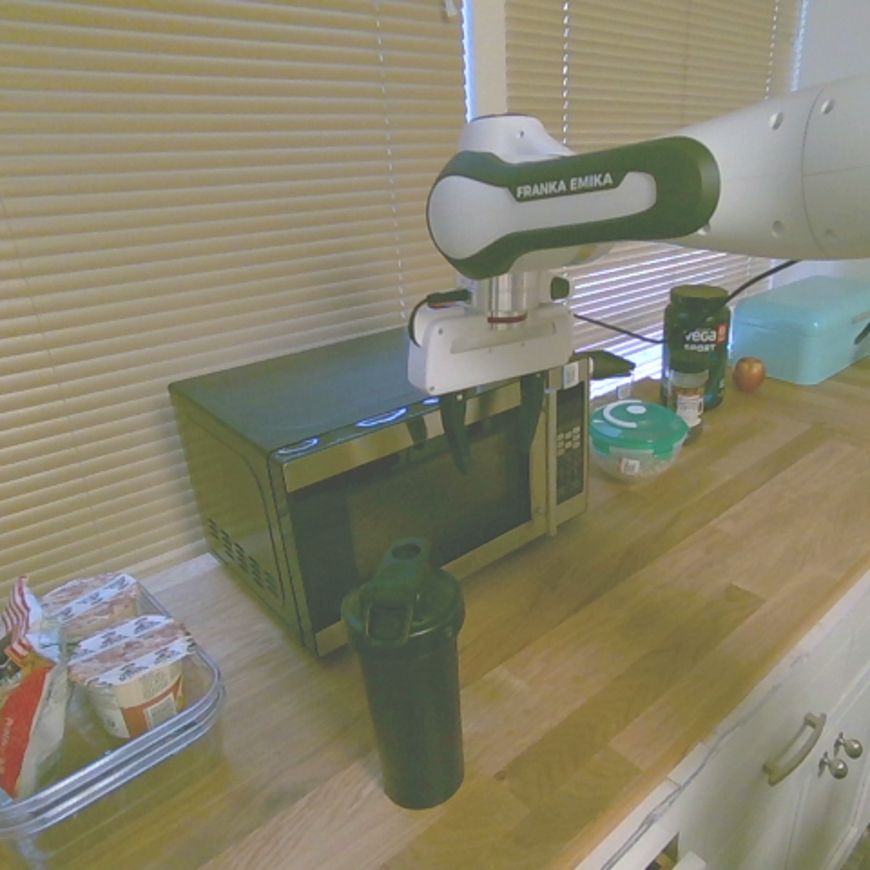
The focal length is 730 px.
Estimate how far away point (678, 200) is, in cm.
45.8
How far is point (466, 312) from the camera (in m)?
0.705
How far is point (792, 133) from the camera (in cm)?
43.4
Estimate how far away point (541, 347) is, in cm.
78.2
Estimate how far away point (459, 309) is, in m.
0.710
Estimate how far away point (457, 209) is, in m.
0.556
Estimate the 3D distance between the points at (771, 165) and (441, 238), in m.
0.259
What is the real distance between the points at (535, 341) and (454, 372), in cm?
10.8
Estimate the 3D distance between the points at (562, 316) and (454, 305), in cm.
13.4
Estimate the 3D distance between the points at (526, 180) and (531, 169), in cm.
0.8
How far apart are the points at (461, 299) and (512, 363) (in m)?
0.091
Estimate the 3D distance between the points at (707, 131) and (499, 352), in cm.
34.0
